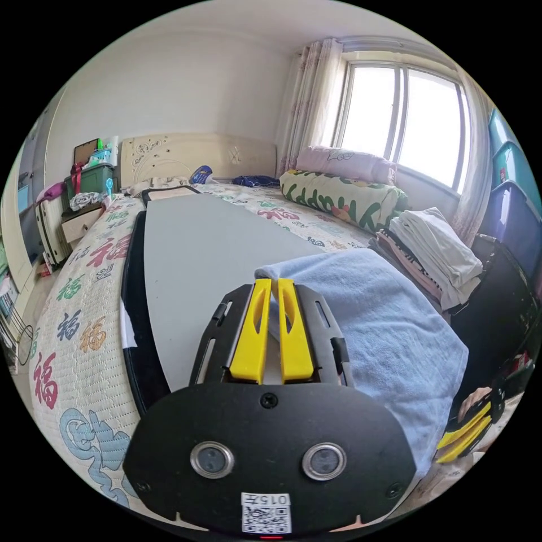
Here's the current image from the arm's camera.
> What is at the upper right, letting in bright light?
A window
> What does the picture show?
A fisheye view of a bedroom, with a black and yellow gripper in front of a bed that has a grey board, a light blue cloth and folded bedding and clothes on it.
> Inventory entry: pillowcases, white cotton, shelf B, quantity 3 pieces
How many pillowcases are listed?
3 pieces
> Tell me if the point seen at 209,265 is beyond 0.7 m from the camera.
No
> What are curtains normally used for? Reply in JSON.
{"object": "curtains", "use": "covering a window to block light and give privacy"}
